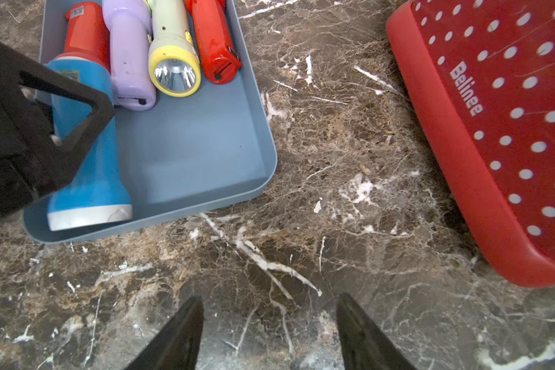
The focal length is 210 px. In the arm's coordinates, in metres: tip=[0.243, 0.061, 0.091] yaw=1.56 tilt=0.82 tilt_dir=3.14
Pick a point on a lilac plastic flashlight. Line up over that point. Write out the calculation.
Lilac plastic flashlight: pixel (127, 14)
Spot straight below the gripper: (271, 291)
Gap right in the image ≈ -0.145 m
Gap up in the image ≈ 0.236 m
Image right, in the arm's axes = (cos(yaw), sin(yaw)) = (cos(1.56), sin(1.56)) = (0.011, 1.000)
Image up, in the arm's axes = (-sin(yaw), cos(yaw)) = (-1.000, 0.011)
Move = gap right × image right + gap up × image up = -0.145 × (0.011, 1.000) + 0.236 × (-1.000, 0.011) = (-0.238, -0.142) m
Target = tip + move = (0.243, 0.061) + (-0.238, -0.142) = (0.005, -0.081) m
Distance to move = √((-0.238)² + (-0.142)²) = 0.277 m
Lined up already (within 0.02 m)? 0.277 ≥ 0.02, so no
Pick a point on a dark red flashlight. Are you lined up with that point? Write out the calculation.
Dark red flashlight: pixel (221, 59)
Spot straight below the gripper: (271, 291)
Gap right in the image ≈ -0.049 m
Gap up in the image ≈ 0.192 m
Image right, in the arm's axes = (cos(yaw), sin(yaw)) = (cos(1.56), sin(1.56)) = (0.011, 1.000)
Image up, in the arm's axes = (-sin(yaw), cos(yaw)) = (-1.000, 0.011)
Move = gap right × image right + gap up × image up = -0.049 × (0.011, 1.000) + 0.192 × (-1.000, 0.011) = (-0.193, -0.047) m
Target = tip + move = (0.243, 0.061) + (-0.193, -0.047) = (0.050, 0.014) m
Distance to move = √((-0.193)² + (-0.047)²) = 0.199 m
Lined up (within 0.02 m)? 0.199 ≥ 0.02, so no
